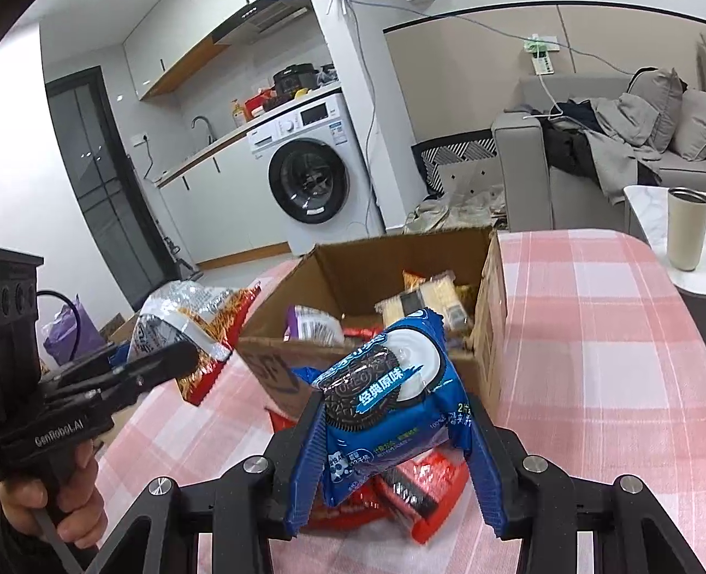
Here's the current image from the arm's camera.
> I'd like the distance from the camera to the pale wafer pack at pixel (422, 296). Tell me briefly.
245 mm from the camera.
> Pick the nearer of the blue Oreo pack at pixel (389, 400) and the silver bag at pixel (187, 323). Tell me briefly.
The blue Oreo pack, it seems.
> How far is the spot at pixel (217, 67) from where the picture was taken? Tell me briefly.
It's 2137 mm away.
> Which is at a greater distance from the camera, the spot at pixel (410, 109) or the spot at pixel (573, 223)? Tell me briefly.
I think the spot at pixel (410, 109).
> What's the distance from my viewpoint to the spot at pixel (616, 291)? Tell me briefly.
Maybe 276 mm.
